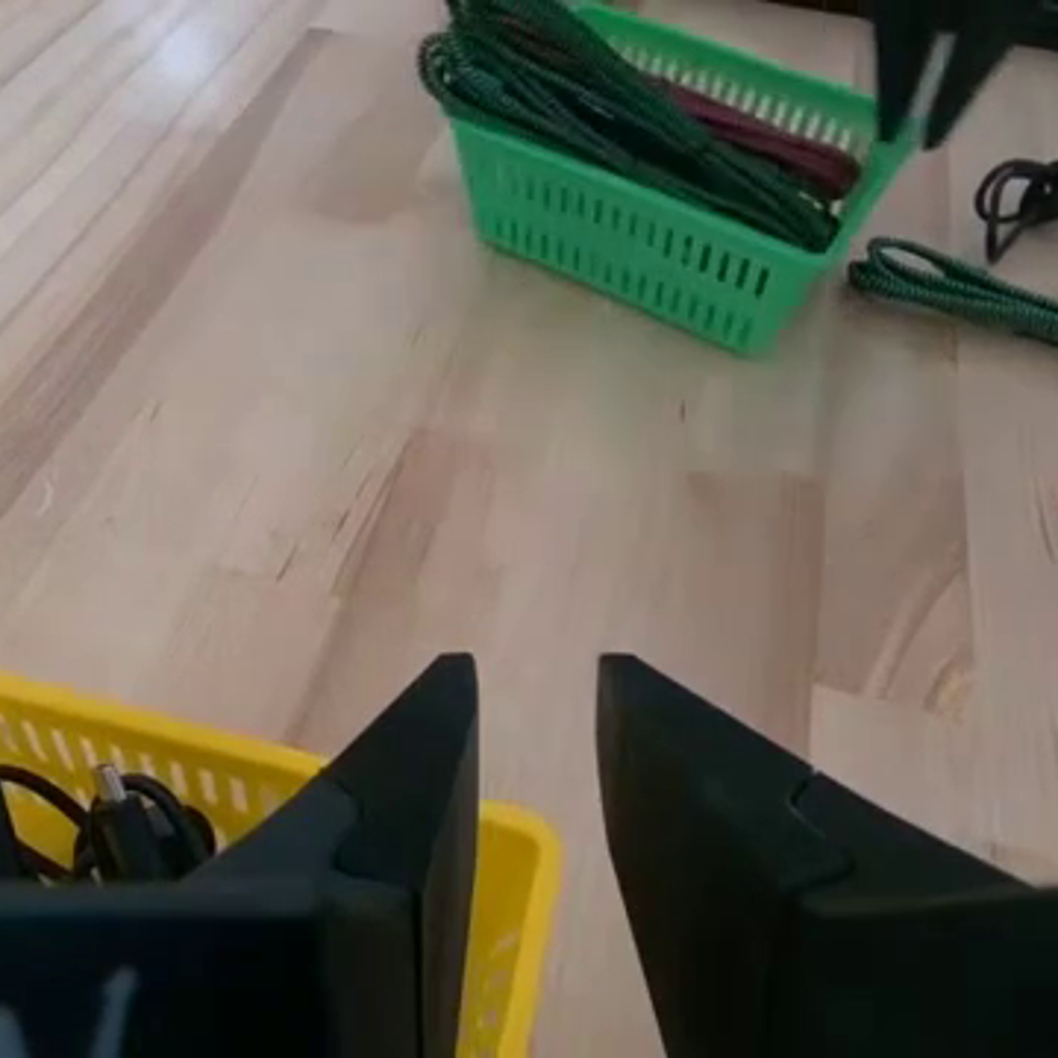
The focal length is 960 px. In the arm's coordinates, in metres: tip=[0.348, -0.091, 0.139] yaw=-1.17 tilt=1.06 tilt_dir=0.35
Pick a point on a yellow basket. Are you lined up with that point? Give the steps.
Yellow basket: pixel (509, 856)
Going straight down, the gripper lands at: (452, 1026)
Error right in the picture ≈ 0.007 m
Error up in the picture ≈ 0.019 m
Picture right, in the arm's axes = (cos(yaw), sin(yaw)) = (cos(-1.17), sin(-1.17)) = (0.390, -0.921)
Picture up, in the arm's axes = (-sin(yaw), cos(yaw)) = (0.921, 0.390)
Move = error right × picture right + error up × picture up = 0.007 × (0.390, -0.921) + 0.019 × (0.921, 0.390) = (0.020, 0.001) m
New position = tip + move = (0.348, -0.091) + (0.020, 0.001) = (0.368, -0.090) m
Length of the move = √(0.020² + 0.001²) = 0.02002 m
Lined up (within 0.02 m)? 0.02002 ≥ 0.02, so no
